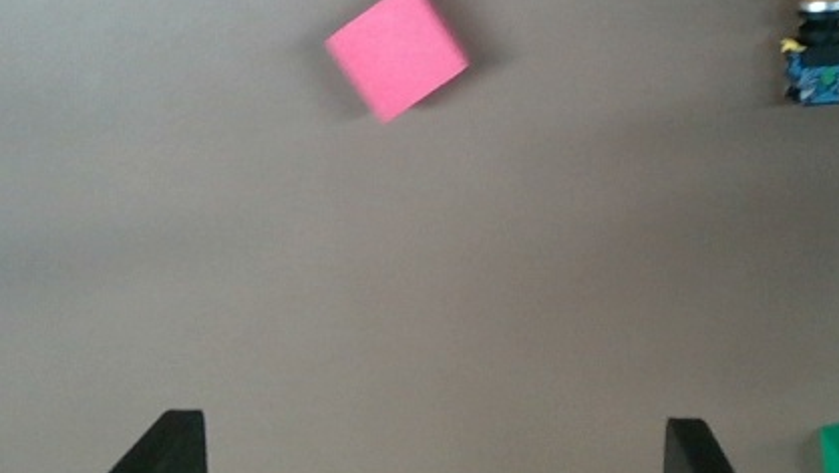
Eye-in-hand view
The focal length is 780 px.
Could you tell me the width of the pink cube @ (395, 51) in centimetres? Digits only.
6.3
